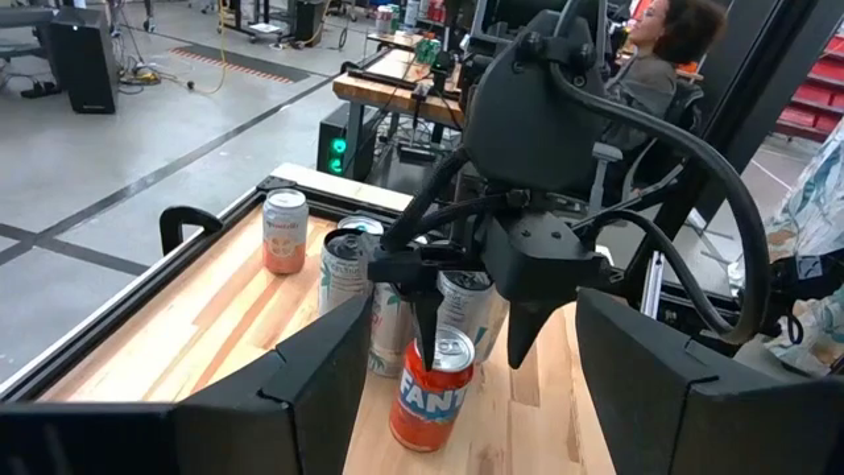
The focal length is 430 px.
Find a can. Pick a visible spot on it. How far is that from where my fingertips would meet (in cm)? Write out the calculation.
Where the fingertips would meet: at (464, 315), depth: about 11.0 cm
Can: at (431, 389), depth: about 36.6 cm
Ahead = object depth - fingertip depth = 36.6 - 11.0 = 25.6 cm
Right of the fingertips: about -0.4 cm
Down from the fingertips: about 10.8 cm
Straight-line distance = sqrt(ahead^2 + right^2 + down^2) = sqrt(25.6^2 + (-0.4)^2 + 10.8^2) = 27.8 cm
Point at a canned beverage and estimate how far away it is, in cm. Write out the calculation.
Location: (285, 205)
Edges: (285, 189), (285, 272)
Size in the image = 272 - 189 = 83 px
Real size: about 12.8 cm
Depth = focal length * real size / size in the image = 430 * 12.8 / 83 = 66.3 cm
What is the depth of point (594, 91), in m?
0.202
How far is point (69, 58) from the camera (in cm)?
277.7
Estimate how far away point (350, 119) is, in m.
1.833
